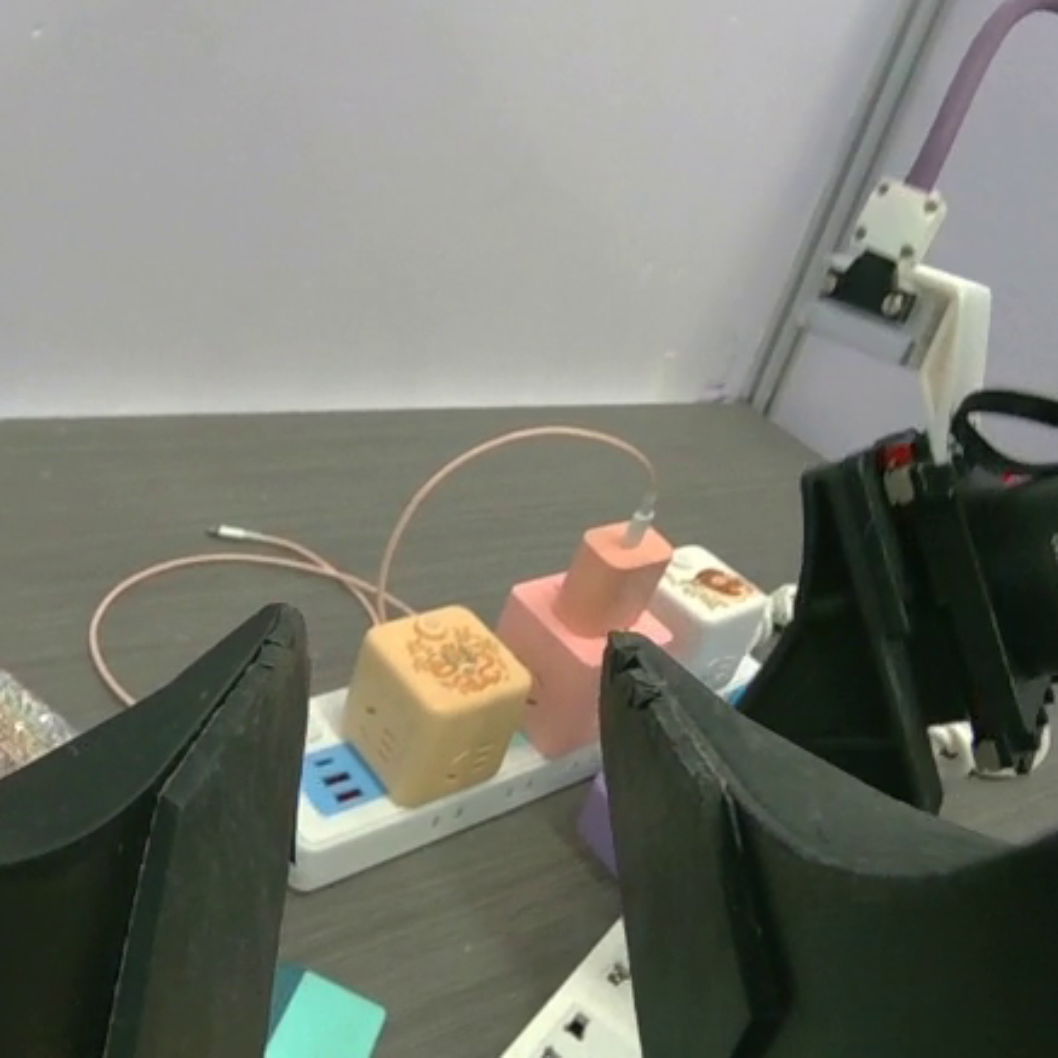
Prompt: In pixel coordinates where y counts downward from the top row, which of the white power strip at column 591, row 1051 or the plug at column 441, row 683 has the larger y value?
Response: the white power strip

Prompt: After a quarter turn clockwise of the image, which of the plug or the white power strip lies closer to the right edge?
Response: the plug

